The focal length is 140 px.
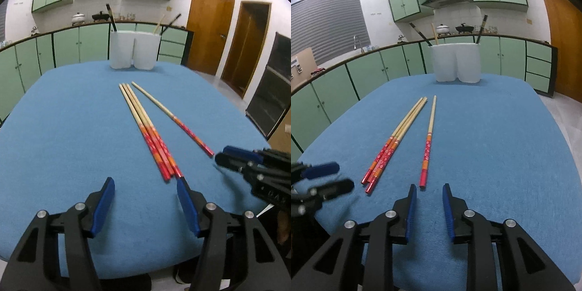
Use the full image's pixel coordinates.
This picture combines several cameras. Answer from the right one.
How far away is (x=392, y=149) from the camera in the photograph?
184 millimetres

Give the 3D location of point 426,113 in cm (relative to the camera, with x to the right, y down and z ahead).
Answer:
(-1.9, -6.1, 25.6)

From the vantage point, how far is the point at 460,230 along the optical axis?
67 mm

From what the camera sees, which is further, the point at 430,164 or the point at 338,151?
the point at 338,151

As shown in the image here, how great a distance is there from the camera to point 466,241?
0.06 metres

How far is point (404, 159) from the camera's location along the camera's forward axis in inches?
6.81

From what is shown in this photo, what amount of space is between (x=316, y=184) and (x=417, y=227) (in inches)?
7.45

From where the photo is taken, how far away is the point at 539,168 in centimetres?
13.0

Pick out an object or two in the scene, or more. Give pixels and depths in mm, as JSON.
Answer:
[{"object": "counter", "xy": [339, 89], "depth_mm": 1101}, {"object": "single matching chopstick", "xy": [428, 143], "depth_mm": 184}, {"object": "blue table", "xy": [496, 145], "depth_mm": 168}, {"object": "white two-pocket holder", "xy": [455, 62], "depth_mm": 351}]

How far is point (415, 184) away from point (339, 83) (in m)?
1.53

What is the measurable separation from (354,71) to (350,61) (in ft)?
0.49

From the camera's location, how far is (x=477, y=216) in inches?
2.90

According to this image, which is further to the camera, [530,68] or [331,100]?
[530,68]

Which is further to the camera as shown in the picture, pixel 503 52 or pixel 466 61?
pixel 503 52

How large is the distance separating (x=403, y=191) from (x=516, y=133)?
0.569 feet

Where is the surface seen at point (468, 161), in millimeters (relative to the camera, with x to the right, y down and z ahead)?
(37, 18, 155)

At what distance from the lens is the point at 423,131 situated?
0.21 metres

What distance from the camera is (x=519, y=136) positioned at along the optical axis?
17.4 cm
